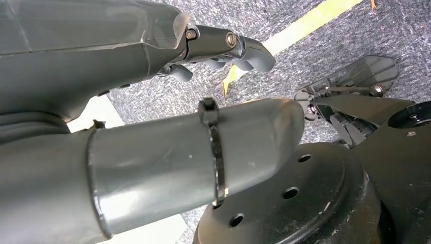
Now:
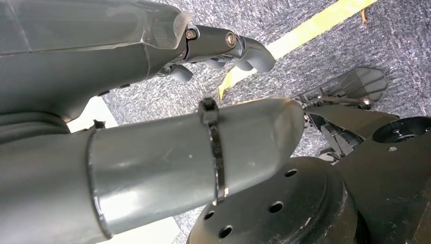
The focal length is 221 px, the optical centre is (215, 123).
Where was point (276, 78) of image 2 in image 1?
[282, 69]
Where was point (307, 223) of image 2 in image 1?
[326, 208]
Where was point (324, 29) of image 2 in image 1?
[331, 17]
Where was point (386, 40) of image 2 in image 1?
[397, 27]
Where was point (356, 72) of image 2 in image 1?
[365, 61]
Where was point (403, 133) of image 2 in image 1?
[421, 119]
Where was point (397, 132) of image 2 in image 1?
[415, 117]
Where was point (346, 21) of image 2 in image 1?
[354, 8]
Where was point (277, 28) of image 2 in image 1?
[282, 18]
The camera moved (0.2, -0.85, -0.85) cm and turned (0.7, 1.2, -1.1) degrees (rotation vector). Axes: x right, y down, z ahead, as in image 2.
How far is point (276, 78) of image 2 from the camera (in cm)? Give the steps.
Same point in image 1: (282, 69)
Lens distortion: small
Without the rotation = (282, 69) rotated by (-0.7, -1.2, 1.1) degrees = (278, 73)
Shift in y = 73 - 78 = -5 px, too small to triangulate
Estimated depth ≈ 62.0 cm
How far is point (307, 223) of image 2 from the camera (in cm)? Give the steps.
Same point in image 1: (326, 208)
Lens distortion: small
Without the rotation = (326, 208) rotated by (-0.7, -1.2, 1.1) degrees = (319, 212)
Shift in x = 319 - 307 = 12 px
Pixels from centre = 319 - 215 = 104 px
Depth = (focal length * move right - pixels from centre * move ahead) / shift = (221 * 0.2 - 104 * (-0.85)) / 12 = (44.2 - (-88.4)) / 12 = 132.6 / 12 = 11.0 cm
